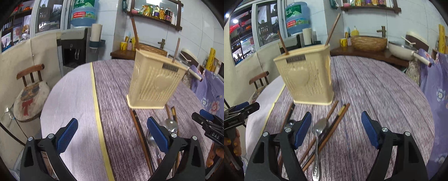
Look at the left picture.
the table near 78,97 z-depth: 251 millimeters
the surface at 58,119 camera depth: 180 millimeters
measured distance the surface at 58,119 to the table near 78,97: 95 millimeters
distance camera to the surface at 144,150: 147 millimeters
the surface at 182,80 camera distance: 648 millimeters
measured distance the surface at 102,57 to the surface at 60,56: 486 millimeters
